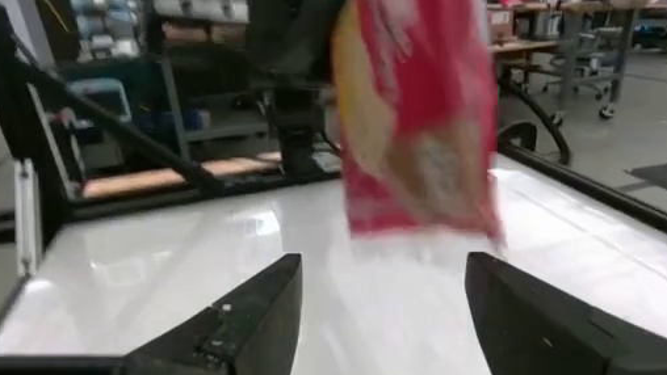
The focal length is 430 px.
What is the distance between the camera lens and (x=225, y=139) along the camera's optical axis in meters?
2.906

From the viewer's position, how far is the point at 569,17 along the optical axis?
308.6 cm

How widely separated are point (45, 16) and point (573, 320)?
383.6 cm

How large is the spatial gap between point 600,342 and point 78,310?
1.604 ft

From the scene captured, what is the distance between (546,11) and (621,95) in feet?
4.981

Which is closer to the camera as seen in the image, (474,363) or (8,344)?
(474,363)

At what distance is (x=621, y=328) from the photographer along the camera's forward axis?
0.211 ft

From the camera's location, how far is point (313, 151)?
68.3cm

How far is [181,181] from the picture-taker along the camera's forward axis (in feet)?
2.250

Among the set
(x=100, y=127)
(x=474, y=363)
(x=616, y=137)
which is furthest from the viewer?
(x=616, y=137)

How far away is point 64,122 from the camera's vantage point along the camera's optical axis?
2.418 meters

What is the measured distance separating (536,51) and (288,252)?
3.347 meters

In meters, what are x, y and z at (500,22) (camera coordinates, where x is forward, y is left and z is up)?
(3.284, -1.297, 1.276)

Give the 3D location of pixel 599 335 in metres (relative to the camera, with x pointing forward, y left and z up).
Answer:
(0.062, -0.040, -0.022)

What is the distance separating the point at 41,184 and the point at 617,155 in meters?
3.186

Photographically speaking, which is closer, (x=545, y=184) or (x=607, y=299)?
(x=607, y=299)

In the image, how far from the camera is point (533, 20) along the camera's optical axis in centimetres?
349.4

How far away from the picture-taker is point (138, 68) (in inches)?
91.69

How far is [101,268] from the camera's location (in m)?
0.502

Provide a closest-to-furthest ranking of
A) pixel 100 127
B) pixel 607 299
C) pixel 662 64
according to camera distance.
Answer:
1. pixel 607 299
2. pixel 100 127
3. pixel 662 64

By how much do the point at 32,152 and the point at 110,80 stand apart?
1992 millimetres

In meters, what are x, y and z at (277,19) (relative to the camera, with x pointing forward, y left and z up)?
(0.206, 0.027, 0.081)

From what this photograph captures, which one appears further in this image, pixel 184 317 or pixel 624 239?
pixel 624 239
